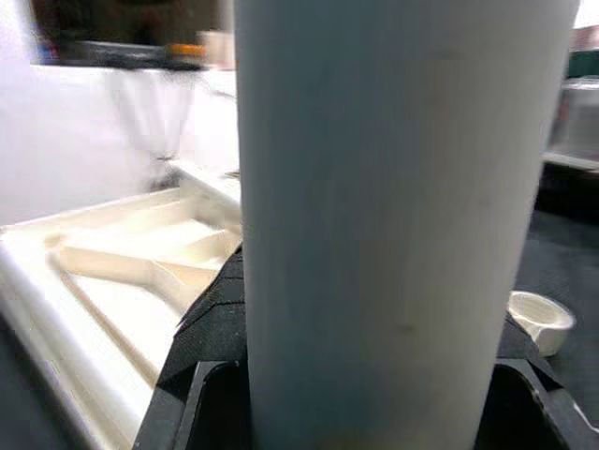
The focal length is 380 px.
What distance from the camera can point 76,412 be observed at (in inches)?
8.96

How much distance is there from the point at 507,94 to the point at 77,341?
274 millimetres

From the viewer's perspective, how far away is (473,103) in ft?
0.14

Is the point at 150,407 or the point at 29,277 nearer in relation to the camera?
the point at 150,407

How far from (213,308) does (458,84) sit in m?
0.05

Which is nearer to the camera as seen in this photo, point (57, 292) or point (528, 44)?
point (528, 44)

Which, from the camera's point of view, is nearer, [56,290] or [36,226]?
[56,290]

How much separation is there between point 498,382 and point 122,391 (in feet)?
0.70

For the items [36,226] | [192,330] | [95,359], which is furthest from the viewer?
[36,226]

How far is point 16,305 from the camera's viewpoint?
0.28 m

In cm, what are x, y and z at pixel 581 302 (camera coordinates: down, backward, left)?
(8.2, -35.1, -26.5)

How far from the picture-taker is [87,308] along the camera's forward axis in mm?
283

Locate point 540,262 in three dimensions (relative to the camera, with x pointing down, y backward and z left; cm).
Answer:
(5.2, -41.5, -26.8)

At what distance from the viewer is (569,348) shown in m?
0.29

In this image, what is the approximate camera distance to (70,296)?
0.906ft

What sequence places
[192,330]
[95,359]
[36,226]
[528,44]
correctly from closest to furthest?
1. [528,44]
2. [192,330]
3. [95,359]
4. [36,226]

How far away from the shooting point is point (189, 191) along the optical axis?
518 millimetres

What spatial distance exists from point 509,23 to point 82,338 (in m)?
0.28

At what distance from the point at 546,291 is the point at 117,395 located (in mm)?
379

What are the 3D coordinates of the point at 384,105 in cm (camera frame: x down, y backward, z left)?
(-1.3, -4.2, -0.9)

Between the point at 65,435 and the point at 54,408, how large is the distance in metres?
0.02

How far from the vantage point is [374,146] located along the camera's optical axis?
44mm

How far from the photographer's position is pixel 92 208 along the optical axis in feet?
1.38
